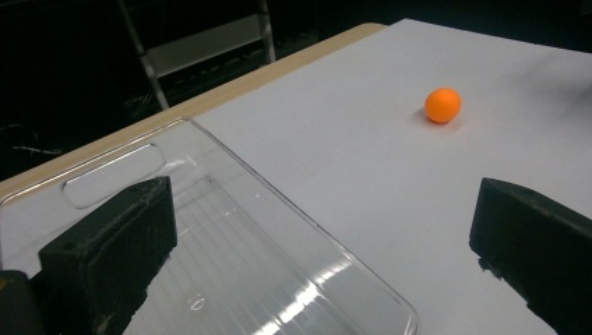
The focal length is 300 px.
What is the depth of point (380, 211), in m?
0.29
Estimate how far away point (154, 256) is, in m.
0.07
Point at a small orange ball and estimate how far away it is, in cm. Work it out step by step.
Pixel: (443, 101)
Edges: (442, 88), (442, 122)
Size in the image = 122 - 88 = 34 px
Actual size: about 4.0 cm
Depth = focal length * actual size / size in the image = 300 * 4.0 / 34 = 35.3 cm
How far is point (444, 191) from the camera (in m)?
0.30
